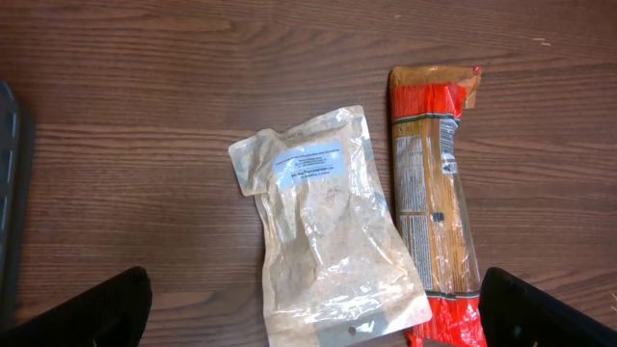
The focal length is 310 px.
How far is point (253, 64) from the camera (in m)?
0.340
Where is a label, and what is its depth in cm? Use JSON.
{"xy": [311, 162], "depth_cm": 30.7}
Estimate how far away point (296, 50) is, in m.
0.352
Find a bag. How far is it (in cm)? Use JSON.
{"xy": [343, 292], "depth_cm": 29.7}
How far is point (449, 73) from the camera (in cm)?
33.4
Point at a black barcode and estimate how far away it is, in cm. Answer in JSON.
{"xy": [446, 123], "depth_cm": 30.9}
